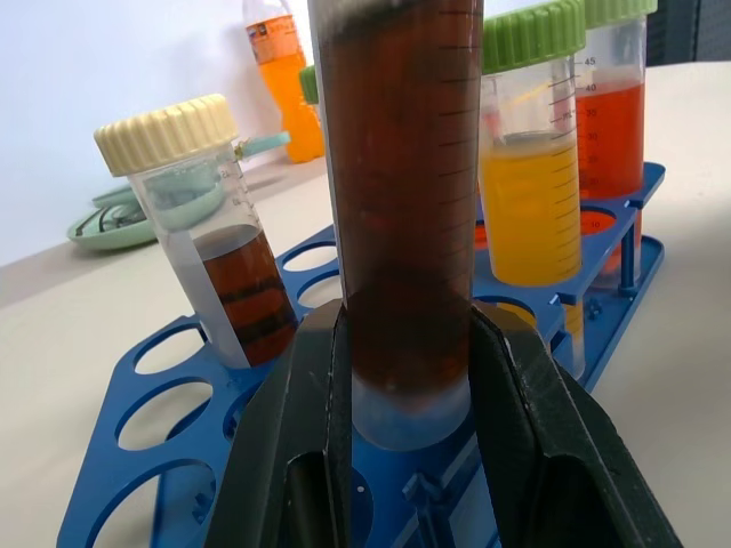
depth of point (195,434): 121 mm.
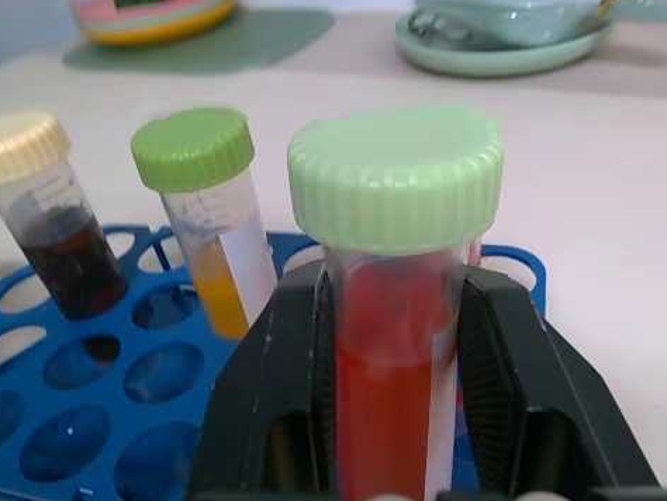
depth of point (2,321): 220 mm.
